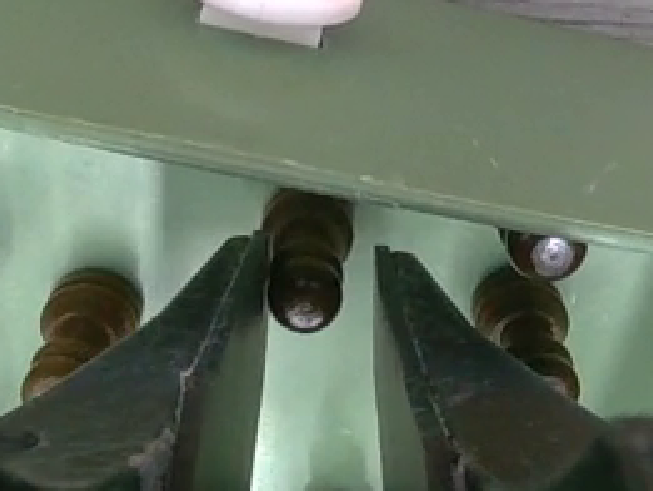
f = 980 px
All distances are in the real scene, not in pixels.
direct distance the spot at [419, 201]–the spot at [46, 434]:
3.6cm
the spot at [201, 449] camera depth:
8.1cm
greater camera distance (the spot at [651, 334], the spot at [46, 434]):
the spot at [651, 334]
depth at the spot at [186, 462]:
7.4cm
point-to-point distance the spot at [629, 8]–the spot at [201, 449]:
10.0cm
